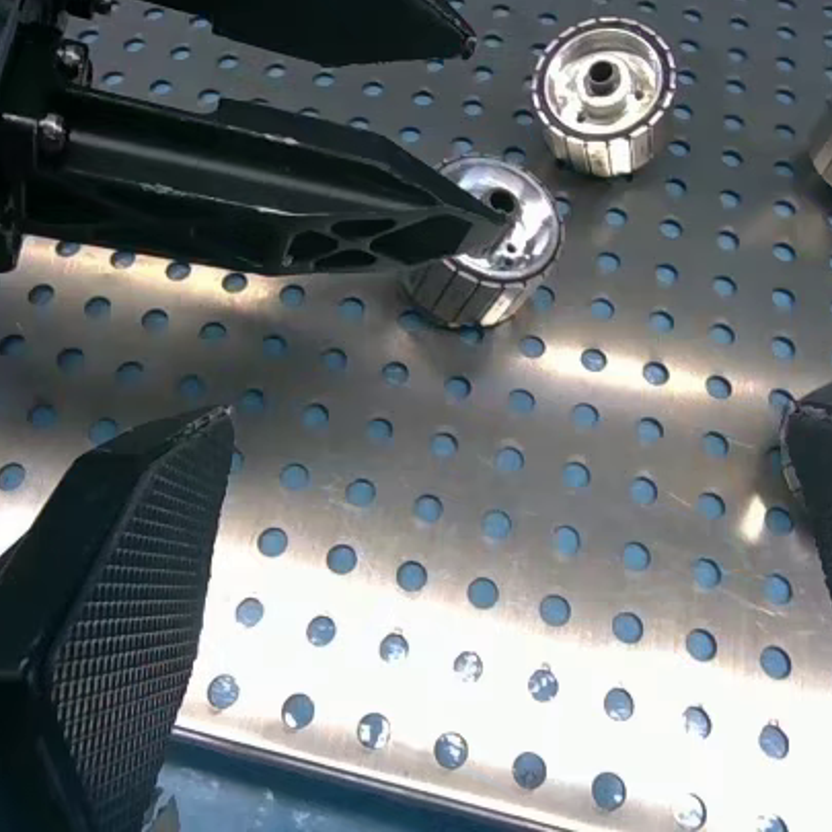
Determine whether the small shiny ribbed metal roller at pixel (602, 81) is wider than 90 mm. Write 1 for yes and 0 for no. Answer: 0
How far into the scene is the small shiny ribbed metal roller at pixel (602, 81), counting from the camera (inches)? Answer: 9.8 in.
